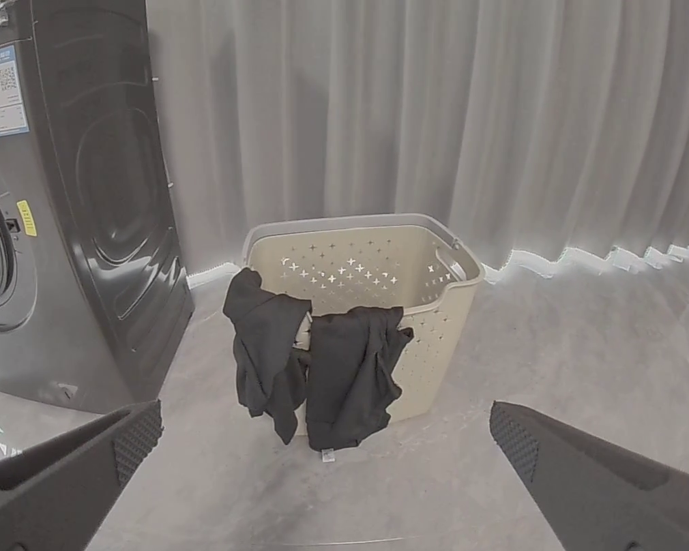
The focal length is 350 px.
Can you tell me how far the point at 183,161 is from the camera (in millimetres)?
886

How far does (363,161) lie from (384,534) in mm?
860

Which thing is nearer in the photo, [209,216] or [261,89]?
[261,89]

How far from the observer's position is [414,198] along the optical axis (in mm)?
1001

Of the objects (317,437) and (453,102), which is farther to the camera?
(453,102)

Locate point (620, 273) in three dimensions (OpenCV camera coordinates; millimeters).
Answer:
(1067, 23, 1189)

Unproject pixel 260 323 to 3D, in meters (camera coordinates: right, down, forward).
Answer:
(-0.105, 0.062, 0.444)

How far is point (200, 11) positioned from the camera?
708 mm

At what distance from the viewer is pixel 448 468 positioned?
2.074 feet

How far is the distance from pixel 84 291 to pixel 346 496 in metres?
0.55

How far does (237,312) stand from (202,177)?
0.66 m

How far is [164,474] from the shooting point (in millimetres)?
582

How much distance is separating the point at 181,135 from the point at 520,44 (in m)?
0.97

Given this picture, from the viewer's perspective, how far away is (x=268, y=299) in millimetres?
453

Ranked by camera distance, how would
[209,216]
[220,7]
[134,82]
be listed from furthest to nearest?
[209,216] → [220,7] → [134,82]

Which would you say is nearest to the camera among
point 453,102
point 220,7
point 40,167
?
point 40,167

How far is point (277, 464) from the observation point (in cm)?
63.0

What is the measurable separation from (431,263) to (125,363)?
624 mm

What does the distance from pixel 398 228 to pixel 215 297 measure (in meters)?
0.61

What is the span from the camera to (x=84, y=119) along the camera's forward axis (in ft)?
1.35

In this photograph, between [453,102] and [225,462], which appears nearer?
[225,462]

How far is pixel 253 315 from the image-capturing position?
1.461 ft

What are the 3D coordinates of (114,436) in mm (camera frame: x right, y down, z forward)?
(-56, 42, 75)
